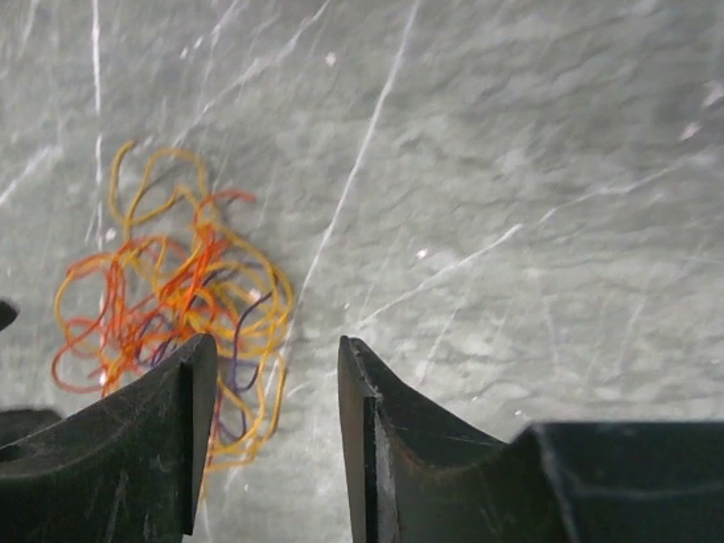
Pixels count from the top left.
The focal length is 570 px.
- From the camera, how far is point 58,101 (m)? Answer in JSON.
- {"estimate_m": 0.360}
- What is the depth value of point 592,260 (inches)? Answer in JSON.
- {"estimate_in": 10.1}
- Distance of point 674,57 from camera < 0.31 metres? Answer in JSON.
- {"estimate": true}
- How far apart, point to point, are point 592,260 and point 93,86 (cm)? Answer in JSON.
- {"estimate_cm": 30.6}
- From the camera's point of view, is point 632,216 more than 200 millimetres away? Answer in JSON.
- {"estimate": true}
